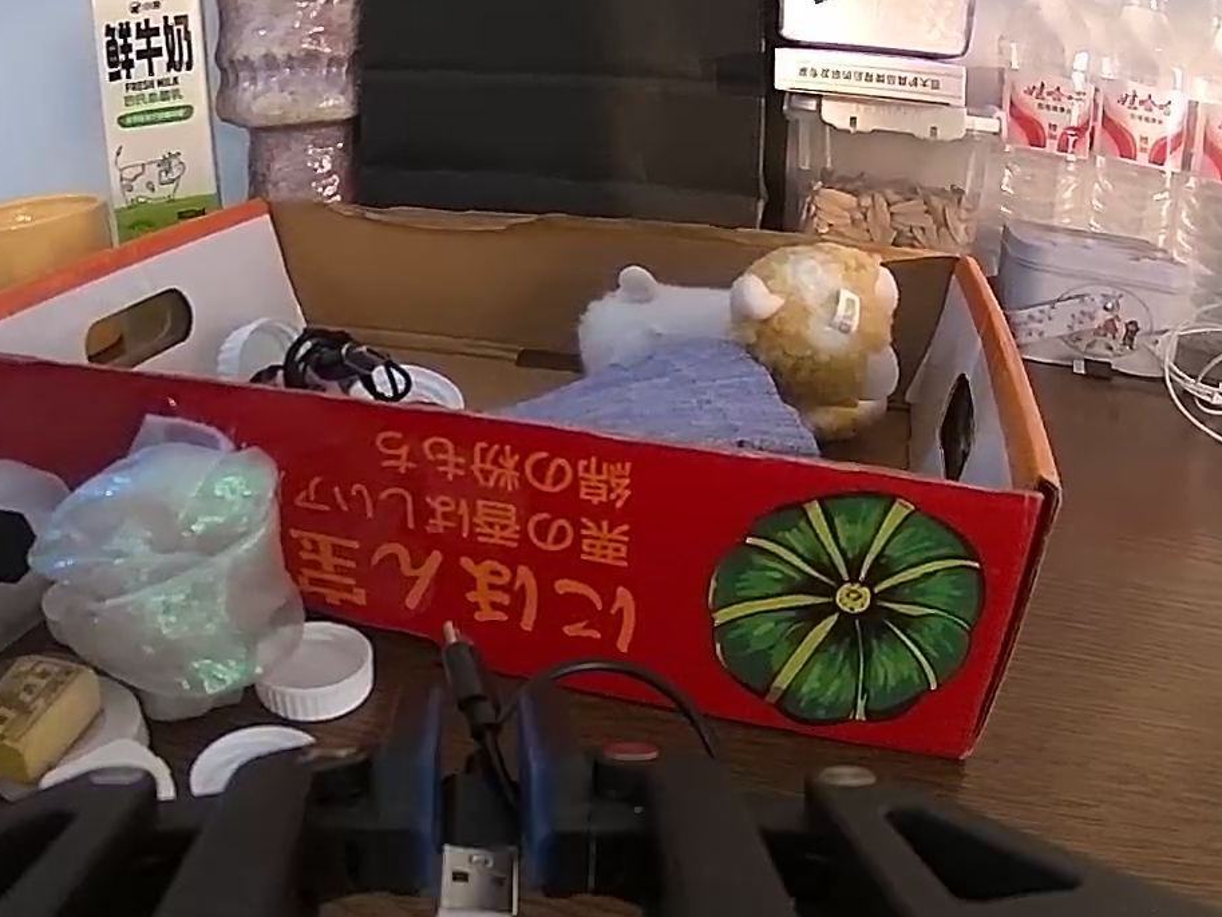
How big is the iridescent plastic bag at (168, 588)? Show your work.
Real span ≈ 6.3 cm
Endpoints: (142, 447), (192, 715)
Apparent span = sqrt((192 - 142)^2 + (715 - 447)^2) = 273 px
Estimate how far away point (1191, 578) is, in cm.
27.1
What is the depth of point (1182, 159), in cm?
46.0
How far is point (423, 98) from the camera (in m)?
0.584
